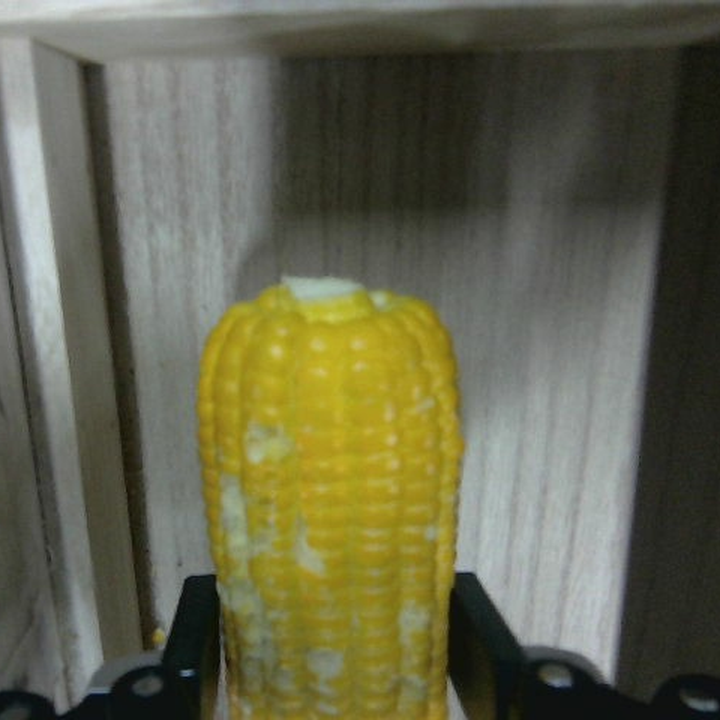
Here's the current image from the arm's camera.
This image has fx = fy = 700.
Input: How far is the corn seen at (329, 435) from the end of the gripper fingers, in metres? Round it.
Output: approximately 0.06 metres
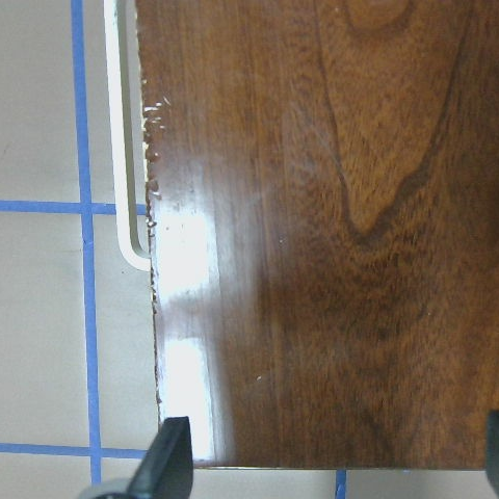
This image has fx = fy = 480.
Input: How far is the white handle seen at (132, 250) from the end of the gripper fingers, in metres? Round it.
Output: approximately 0.17 metres
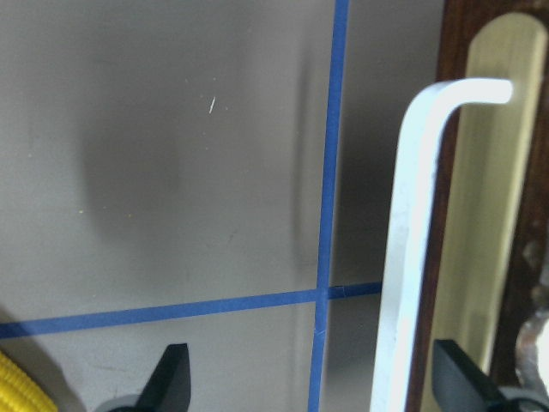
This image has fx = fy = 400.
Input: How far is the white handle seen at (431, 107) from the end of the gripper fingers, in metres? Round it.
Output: approximately 0.10 metres
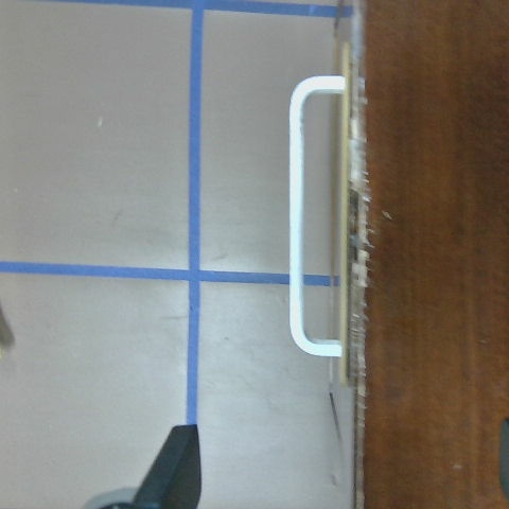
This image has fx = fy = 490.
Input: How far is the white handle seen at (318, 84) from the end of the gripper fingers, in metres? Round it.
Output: approximately 0.24 metres
